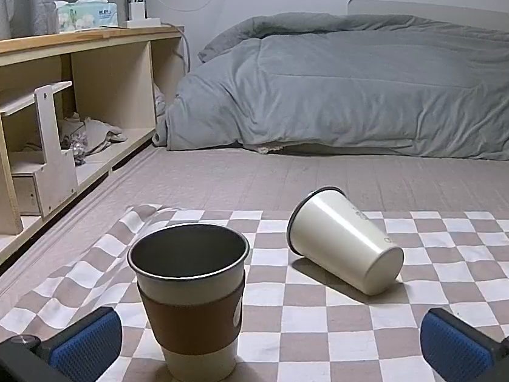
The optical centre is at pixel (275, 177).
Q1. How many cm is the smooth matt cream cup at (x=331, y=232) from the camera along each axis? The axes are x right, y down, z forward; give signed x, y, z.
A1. (5.8, 2.9, 44.0)

